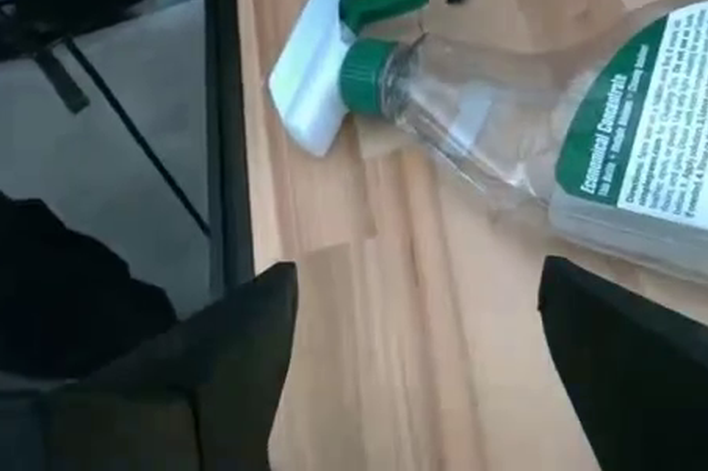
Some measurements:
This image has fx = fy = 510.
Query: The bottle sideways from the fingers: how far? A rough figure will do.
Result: right 0.08 m
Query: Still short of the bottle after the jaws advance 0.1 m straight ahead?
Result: nope
